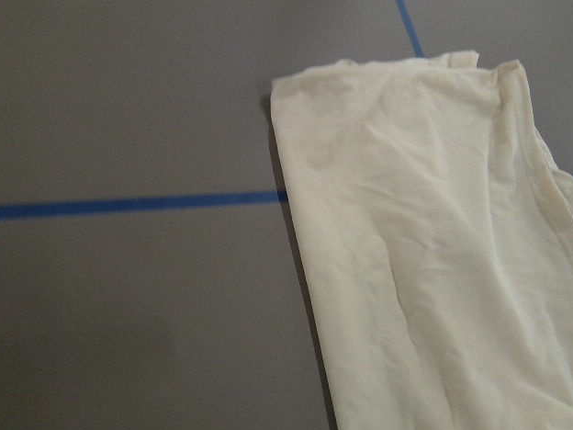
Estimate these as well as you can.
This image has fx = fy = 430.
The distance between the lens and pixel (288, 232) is 309 millimeters.
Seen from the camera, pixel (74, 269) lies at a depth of 259 millimeters.
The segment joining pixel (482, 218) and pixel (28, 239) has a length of 335 millimeters.
